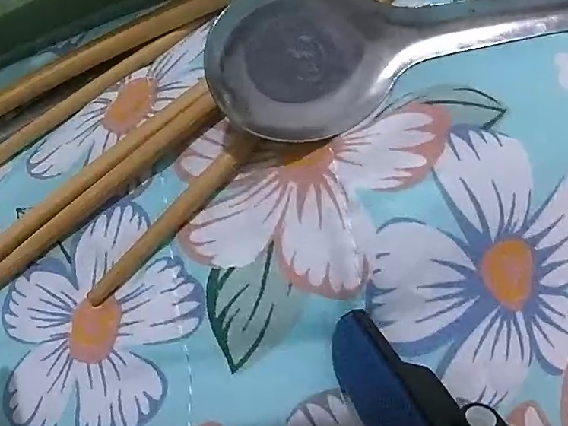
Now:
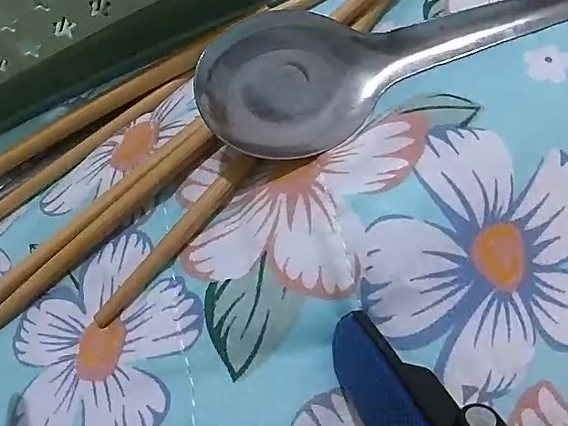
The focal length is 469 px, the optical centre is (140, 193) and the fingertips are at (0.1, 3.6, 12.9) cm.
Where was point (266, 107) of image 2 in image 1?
[279, 84]
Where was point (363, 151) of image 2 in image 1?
[378, 141]
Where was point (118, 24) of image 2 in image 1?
out of view
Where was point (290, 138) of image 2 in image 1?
[303, 120]
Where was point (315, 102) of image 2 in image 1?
[331, 80]
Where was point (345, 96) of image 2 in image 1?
[363, 75]
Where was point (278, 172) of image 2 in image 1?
[289, 155]
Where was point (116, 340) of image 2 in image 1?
[111, 321]
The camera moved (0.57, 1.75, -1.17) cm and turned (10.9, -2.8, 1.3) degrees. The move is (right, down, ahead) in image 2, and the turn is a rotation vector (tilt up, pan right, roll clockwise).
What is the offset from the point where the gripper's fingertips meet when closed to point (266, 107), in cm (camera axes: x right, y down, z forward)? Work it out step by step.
Match in image 1: (279, 84)
Lens distortion: small
With the camera's turn undone = (279, 84) rotated by (-10.9, 2.8, -1.3) degrees = (299, 171)
Disparity in y = 171 - 107 = 64 px
Pixels from centre = 171 - 193 = -22 px
Depth = (focal length · move down - pixels from centre · move ahead) / disparity = (469 · 1.75 - (-22) · (-1.17)) / 64 = (820.75 - 25.74) / 64 = 795.01 / 64 = 12.4 cm
Right of the camera ≈ 3.5 cm
Down from the camera ≈ -2.4 cm
From the fingertips = (right, down, depth) - fingertips = (3.5, -2.4, 12.4) - (0.1, 3.6, 12.9) = (3.4, -6.0, -0.5) cm
Between the fingers? no
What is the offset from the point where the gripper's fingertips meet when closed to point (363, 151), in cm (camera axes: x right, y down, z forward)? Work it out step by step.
Match in image 1: (378, 141)
Lens distortion: significant, but it mostly cancels in the depth
With the camera's turn undone = (378, 141) rotated by (-10.9, 2.8, -1.3) degrees = (406, 225)
Disparity in y = 225 - 151 = 74 px
Pixels from centre = 225 - 193 = 32 px
Depth = (focal length · move down - pixels from centre · move ahead) / disparity = (469 · 1.75 - 32 · (-1.17)) / 74 = (820.75 - (-37.44)) / 74 = 858.19 / 74 = 11.6 cm
Right of the camera ≈ 6.0 cm
Down from the camera ≈ -1.1 cm
From the fingertips = (right, down, depth) - fingertips = (6.0, -1.1, 11.6) - (0.1, 3.6, 12.9) = (5.9, -4.7, -1.3) cm
Between the fingers? no
